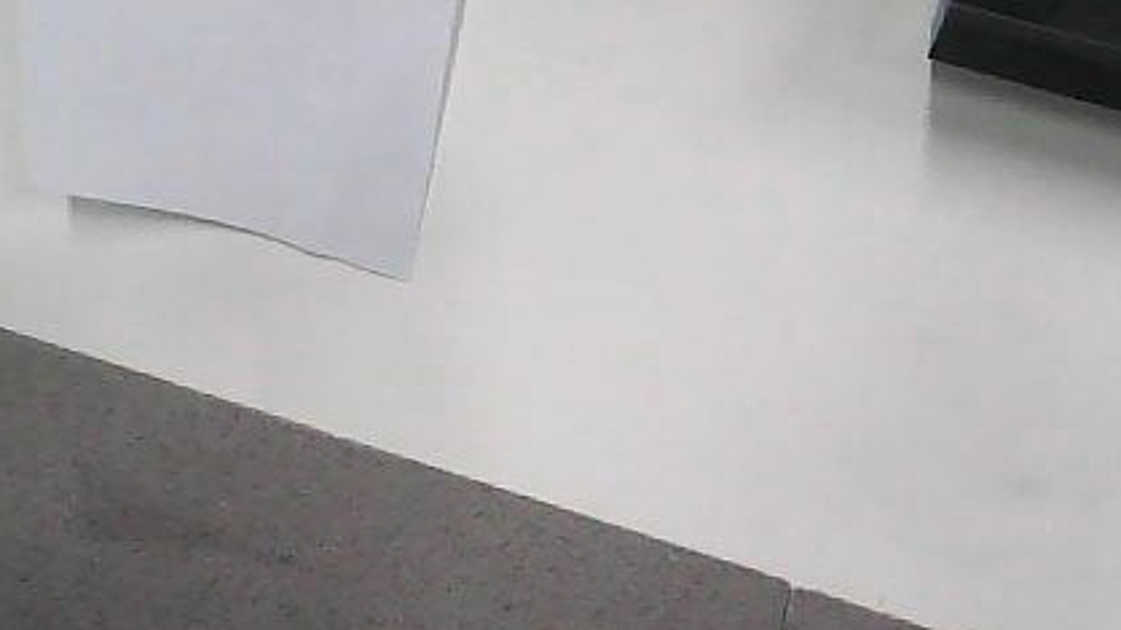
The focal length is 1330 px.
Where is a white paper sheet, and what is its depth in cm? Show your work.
Location: (237, 33)
Edge pixels: (25, 73), (446, 73)
Apparent size = 446 − 25 = 421 px
Actual size ≈ 21.3 cm
Depth = focal length × actual size / apparent size = 1330 × 21.3 / 421 = 67.3 cm
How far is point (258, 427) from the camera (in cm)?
76.8
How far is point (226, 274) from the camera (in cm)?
73.3
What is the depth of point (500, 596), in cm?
69.0
